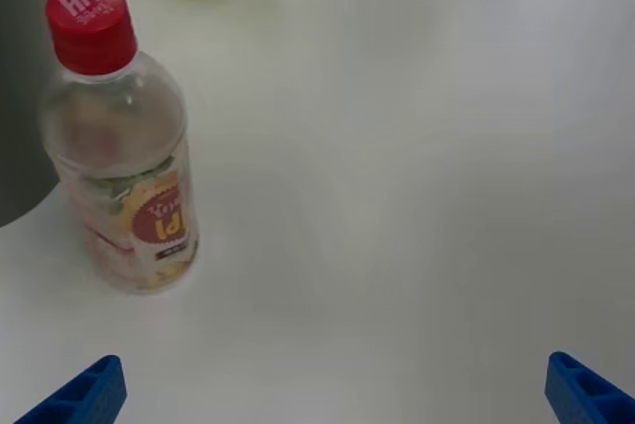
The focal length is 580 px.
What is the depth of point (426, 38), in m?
0.55
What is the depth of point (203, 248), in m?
0.40
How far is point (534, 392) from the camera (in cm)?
38.1
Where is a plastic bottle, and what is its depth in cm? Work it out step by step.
Position in the image: (118, 153)
Edge pixels: (46, 143), (184, 129)
Span in pixels = √((184 − 46)² + (143 − 129)²) = 139 px
Actual span ≈ 6.1 cm
Distance = focal length × actual span ÷ span in pixels = 580 × 6.1 ÷ 139 = 25.5 cm
